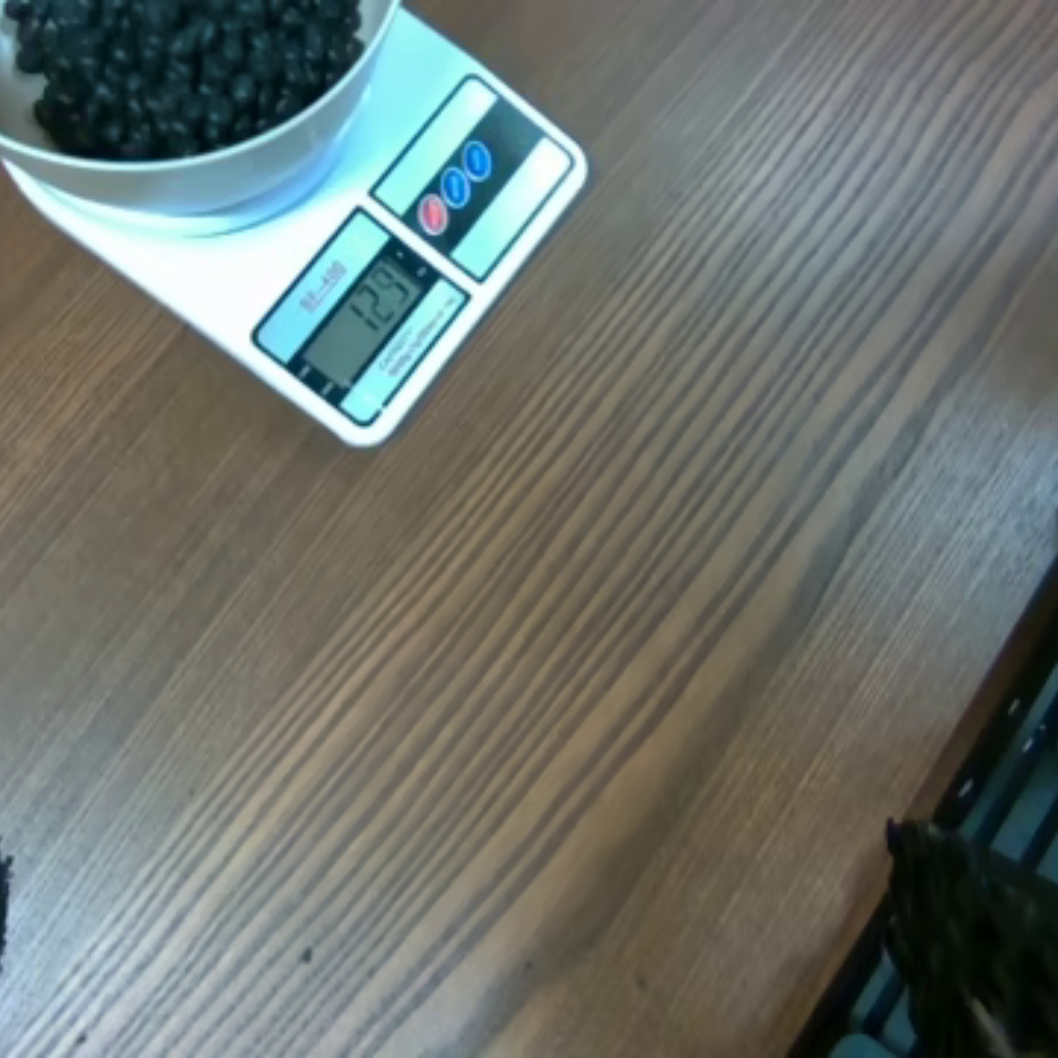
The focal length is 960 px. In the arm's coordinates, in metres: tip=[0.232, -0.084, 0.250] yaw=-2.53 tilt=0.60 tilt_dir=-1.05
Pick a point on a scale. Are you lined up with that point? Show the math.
Scale: at (342, 277)
Going straight down, the gripper lands at: (417, 723)
Gap right in the image ≈ -0.032 m
Gap up in the image ≈ 0.164 m
Image right, in the arm's axes = (cos(yaw), sin(yaw)) = (cos(-2.53), sin(-2.53)) = (-0.819, -0.574)
Image up, in the arm's axes = (-sin(yaw), cos(yaw)) = (0.574, -0.819)
Move = gap right × image right + gap up × image up = -0.032 × (-0.819, -0.574) + 0.164 × (0.574, -0.819) = (0.120, -0.116) m
Goal = tip + move = (0.232, -0.084) + (0.120, -0.116) = (0.352, -0.200) m
Distance to move = √(0.120² + (-0.116)²) = 0.167 m
Lined up (within 0.02 m)? 0.167 ≥ 0.02, so no
